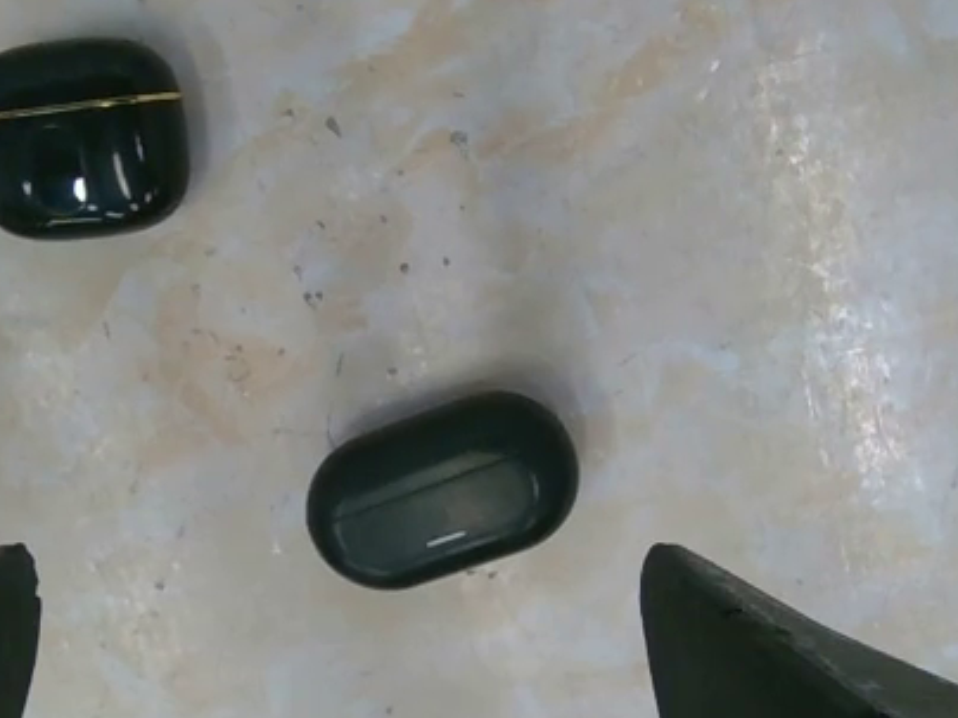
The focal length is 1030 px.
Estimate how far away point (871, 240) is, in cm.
22.7
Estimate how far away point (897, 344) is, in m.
0.232
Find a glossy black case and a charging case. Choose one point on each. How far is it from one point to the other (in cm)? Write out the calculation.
Glossy black case: at (72, 136), depth ~ 22.9 cm
Charging case: at (439, 491), depth ~ 23.8 cm
Difference in the image plane ~ 11.5 cm
Depth difference = 23.8 - 22.9 = 0.9 cm
Straight-line distance = sqrt(difference in the image plane**2 + depth difference**2) = sqrt(11.5**2 + 0.9**2) = 11.5 cm
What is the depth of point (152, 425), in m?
0.271
